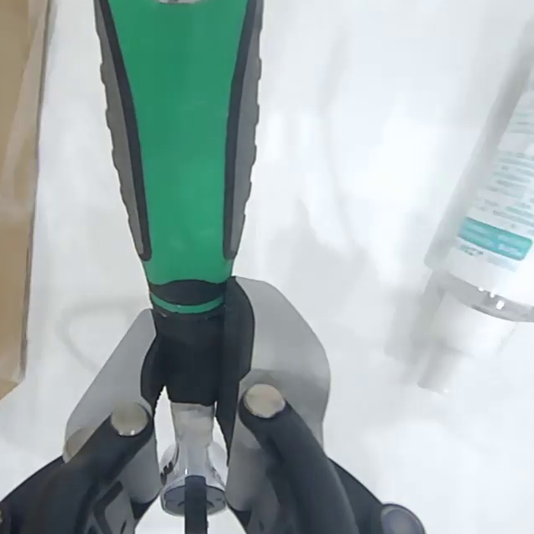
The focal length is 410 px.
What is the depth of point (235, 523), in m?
0.26
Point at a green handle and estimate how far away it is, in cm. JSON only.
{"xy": [177, 23], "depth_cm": 5.9}
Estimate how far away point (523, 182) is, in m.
0.13
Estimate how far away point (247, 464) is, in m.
0.08
